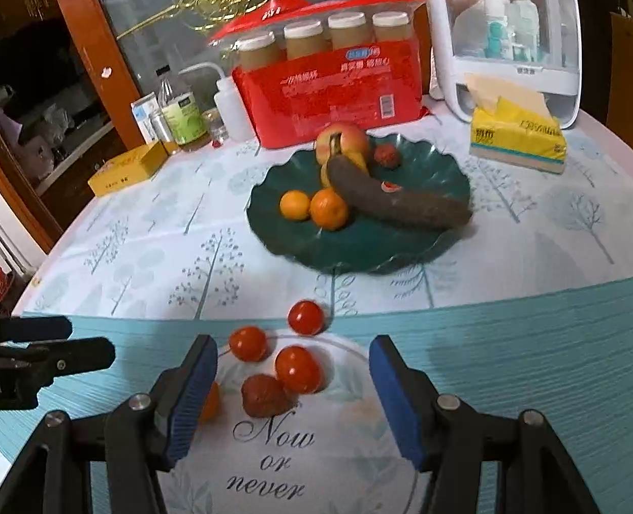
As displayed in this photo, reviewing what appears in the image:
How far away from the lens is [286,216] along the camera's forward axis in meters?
0.33

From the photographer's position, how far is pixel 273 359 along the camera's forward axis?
0.23 metres

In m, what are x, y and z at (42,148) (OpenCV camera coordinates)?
(-1.299, -0.533, 0.988)

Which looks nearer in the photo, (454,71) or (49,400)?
(49,400)

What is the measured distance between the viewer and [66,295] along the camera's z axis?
35.1 cm

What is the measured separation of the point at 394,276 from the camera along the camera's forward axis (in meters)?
0.26

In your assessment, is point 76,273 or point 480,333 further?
point 76,273

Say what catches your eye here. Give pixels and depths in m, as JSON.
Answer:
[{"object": "dark overripe banana", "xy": [398, 201], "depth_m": 0.254}, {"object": "white storage case", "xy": [505, 36], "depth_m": 0.335}, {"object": "yellow tissue pack", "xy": [518, 132], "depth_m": 0.305}, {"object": "dark green plate", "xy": [342, 244], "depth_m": 0.295}, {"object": "dark reddish fruit", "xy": [263, 395], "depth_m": 0.184}]

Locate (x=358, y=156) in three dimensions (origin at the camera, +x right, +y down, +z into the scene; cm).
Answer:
(4.5, -10.7, 31.6)

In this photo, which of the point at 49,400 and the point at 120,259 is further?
the point at 120,259

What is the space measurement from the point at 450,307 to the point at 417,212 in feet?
0.27

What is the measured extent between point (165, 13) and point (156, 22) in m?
0.03

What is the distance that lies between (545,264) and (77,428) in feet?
1.08

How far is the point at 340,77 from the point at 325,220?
0.25 m

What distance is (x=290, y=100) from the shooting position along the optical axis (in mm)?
418

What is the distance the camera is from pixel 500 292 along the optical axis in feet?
0.74

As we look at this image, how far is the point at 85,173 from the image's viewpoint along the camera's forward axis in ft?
4.04

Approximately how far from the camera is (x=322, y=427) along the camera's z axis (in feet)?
0.61
